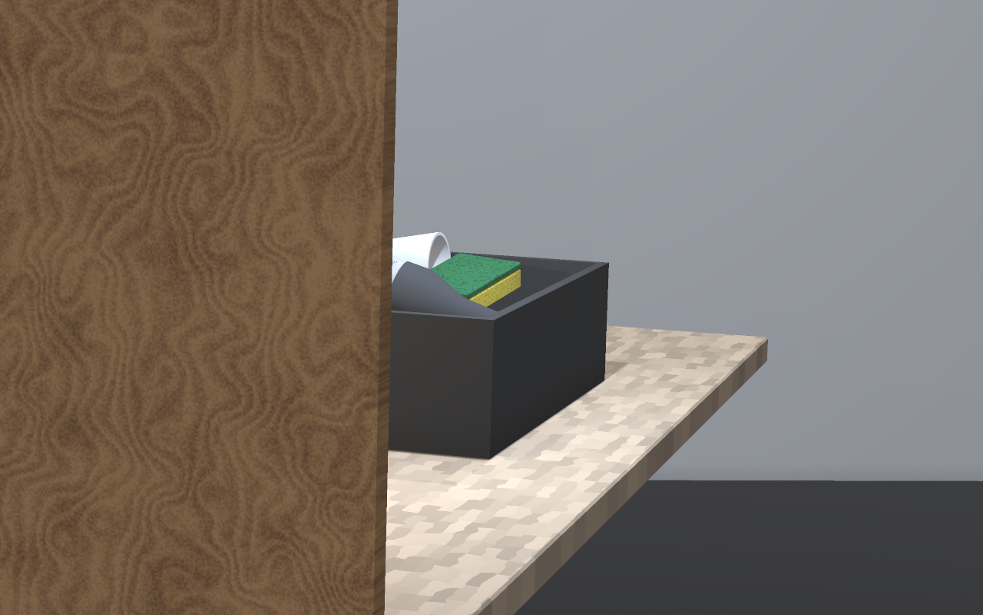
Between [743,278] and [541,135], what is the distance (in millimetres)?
576

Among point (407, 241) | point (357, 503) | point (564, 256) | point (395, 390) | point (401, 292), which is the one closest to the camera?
point (357, 503)

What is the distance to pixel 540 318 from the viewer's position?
7.101 ft

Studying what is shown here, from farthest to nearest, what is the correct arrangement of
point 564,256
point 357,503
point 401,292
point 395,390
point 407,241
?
1. point 564,256
2. point 407,241
3. point 401,292
4. point 395,390
5. point 357,503

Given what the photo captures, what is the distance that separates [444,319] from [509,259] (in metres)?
0.394

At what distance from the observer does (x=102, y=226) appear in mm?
1341

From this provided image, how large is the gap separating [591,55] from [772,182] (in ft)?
1.685

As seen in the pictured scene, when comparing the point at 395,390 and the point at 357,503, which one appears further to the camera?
the point at 395,390

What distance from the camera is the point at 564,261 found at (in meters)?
2.403

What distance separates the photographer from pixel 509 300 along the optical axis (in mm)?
2426

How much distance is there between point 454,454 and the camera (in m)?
2.049

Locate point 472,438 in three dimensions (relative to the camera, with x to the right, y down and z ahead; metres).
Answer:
(-0.016, 0.112, 2.042)

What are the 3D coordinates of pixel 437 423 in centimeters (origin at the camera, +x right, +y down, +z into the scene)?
(-4.6, 9.9, 205.0)

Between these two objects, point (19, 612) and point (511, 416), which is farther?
point (511, 416)

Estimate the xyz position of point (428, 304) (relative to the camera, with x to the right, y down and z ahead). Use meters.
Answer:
(-0.057, -0.002, 2.193)

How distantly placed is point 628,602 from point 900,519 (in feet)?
3.171

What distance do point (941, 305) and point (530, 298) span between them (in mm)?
3575

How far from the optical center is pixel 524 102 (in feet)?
17.694

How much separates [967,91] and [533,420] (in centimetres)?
355.1

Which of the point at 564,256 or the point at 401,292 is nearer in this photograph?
the point at 401,292

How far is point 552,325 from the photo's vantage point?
220.7cm

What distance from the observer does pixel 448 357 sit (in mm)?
2038

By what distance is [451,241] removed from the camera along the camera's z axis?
5424mm
